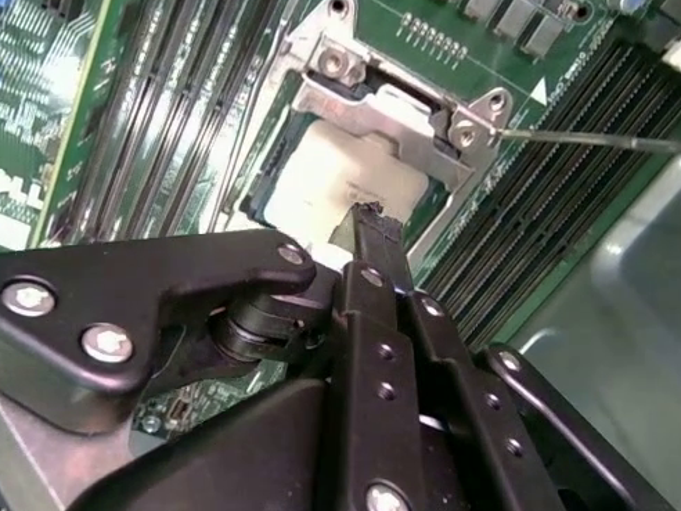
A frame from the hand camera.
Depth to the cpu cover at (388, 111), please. around 158 mm
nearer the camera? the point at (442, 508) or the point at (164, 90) the point at (442, 508)
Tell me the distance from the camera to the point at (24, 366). around 65 mm
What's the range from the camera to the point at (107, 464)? around 67 mm
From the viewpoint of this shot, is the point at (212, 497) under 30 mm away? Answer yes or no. no
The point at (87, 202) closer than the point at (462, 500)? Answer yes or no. no
